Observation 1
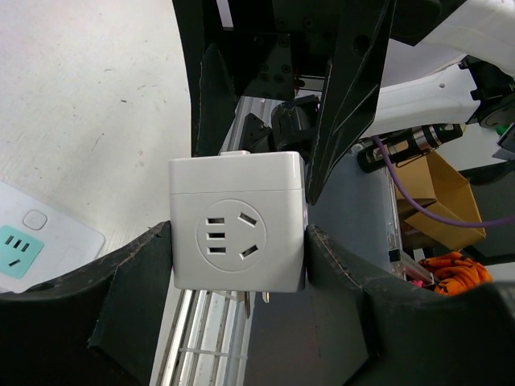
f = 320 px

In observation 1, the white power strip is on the left.
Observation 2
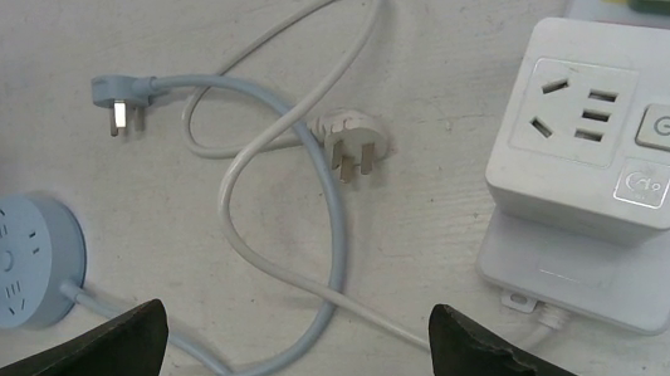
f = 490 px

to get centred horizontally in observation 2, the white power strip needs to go left.
